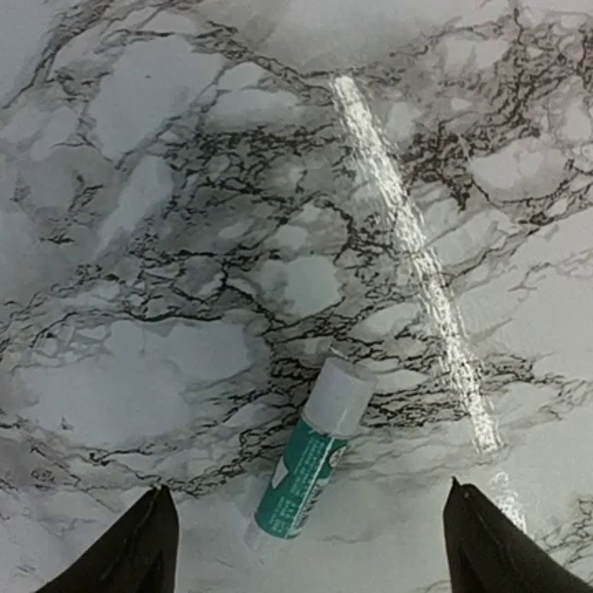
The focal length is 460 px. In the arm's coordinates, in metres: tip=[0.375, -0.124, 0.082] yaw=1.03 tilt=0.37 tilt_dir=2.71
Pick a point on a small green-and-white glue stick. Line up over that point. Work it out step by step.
Small green-and-white glue stick: at (342, 393)
Where the gripper would land: (318, 422)
Gap right in the image ≈ 0.008 m
Gap up in the image ≈ 0.010 m
Image right, in the arm's axes = (cos(yaw), sin(yaw)) = (cos(1.03), sin(1.03)) = (0.515, 0.857)
Image up, in the arm's axes = (-sin(yaw), cos(yaw)) = (-0.857, 0.515)
Move = gap right * image right + gap up * image up = 0.008 * (0.515, 0.857) + 0.010 * (-0.857, 0.515) = (-0.004, 0.012) m
Target = tip + move = (0.375, -0.124) + (-0.004, 0.012) = (0.371, -0.112) m
Distance to move = sqrt((-0.004)^2 + 0.012^2) = 0.013 m
Lined up to begin with (within 0.02 m)? 0.013 < 0.02, so yes
